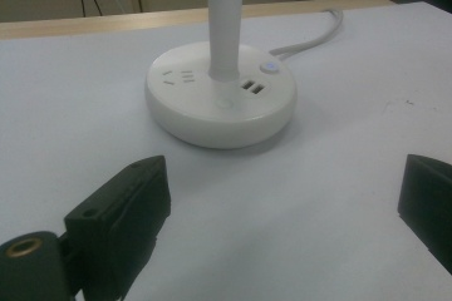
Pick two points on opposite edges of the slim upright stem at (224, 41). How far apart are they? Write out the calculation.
True span ≈ 2.0 cm
Edges: (210, 41), (239, 41)
Span in the image = 239 - 210 = 29 px
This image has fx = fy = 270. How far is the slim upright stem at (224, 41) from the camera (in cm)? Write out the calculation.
Distance from the camera = focal length * true span / span in the image = 270 * 2.0 / 29 = 18.6 cm
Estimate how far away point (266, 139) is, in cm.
20.9
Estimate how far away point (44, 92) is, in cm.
21.7
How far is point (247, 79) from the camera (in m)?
0.210
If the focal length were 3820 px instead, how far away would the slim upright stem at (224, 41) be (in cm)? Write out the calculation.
Distance from the camera = focal length * true span / span in the image = 3820 * 2.0 / 29 = 263.4 cm
